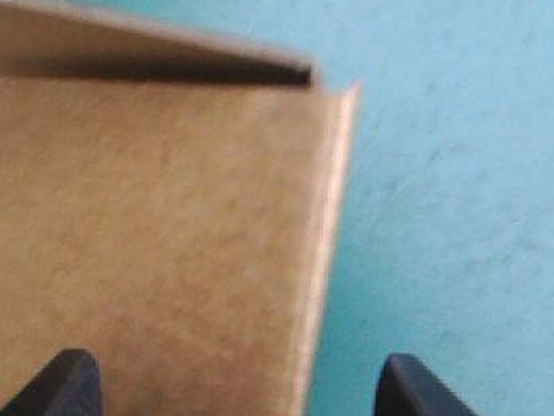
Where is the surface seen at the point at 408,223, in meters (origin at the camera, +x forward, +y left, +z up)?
(0.212, -0.035, -0.004)

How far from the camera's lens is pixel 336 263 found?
213mm

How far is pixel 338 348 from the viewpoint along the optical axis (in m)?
0.214

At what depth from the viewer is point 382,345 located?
215 millimetres

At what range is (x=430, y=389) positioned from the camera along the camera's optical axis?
4.22 inches

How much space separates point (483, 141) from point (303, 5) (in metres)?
0.059

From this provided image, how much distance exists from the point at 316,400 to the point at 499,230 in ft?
0.219

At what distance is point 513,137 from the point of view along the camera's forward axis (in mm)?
210

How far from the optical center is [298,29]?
20.9 cm

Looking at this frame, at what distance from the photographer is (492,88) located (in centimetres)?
21.0

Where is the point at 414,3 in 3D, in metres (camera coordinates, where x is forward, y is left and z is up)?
(0.208, -0.036, 0.053)

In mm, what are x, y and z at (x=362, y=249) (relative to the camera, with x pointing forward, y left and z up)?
(213, -23, -11)

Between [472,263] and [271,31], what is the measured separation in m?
0.082

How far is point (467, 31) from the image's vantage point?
0.209m

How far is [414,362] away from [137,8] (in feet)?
0.436

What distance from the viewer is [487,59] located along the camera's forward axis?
209mm
